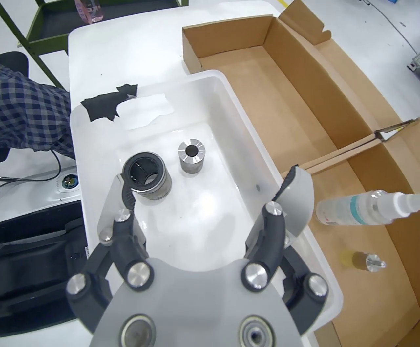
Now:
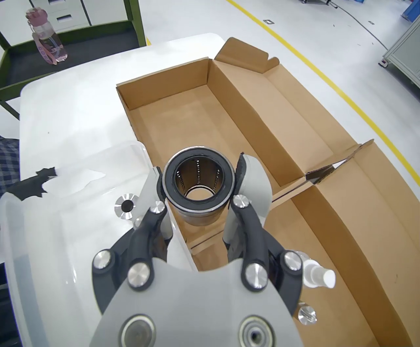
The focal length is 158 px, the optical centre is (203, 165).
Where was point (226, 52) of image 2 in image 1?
[289, 12]
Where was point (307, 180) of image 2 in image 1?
[375, 137]
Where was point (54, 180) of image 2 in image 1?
[129, 104]
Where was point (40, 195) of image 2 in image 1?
[112, 118]
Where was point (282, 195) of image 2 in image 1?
[354, 148]
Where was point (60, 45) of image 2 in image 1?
[97, 5]
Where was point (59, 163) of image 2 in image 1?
hidden
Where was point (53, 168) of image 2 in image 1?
[136, 85]
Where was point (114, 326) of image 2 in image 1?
on the gripper
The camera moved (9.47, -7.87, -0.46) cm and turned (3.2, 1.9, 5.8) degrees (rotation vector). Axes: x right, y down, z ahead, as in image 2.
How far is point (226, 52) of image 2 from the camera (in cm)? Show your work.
Match in image 1: (289, 12)
Lens distortion: too large to triangulate
Depth ≈ 34.1 cm
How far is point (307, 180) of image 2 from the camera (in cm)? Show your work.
Match in image 1: (375, 137)
Lens distortion: too large to triangulate
Depth ≈ 23.8 cm
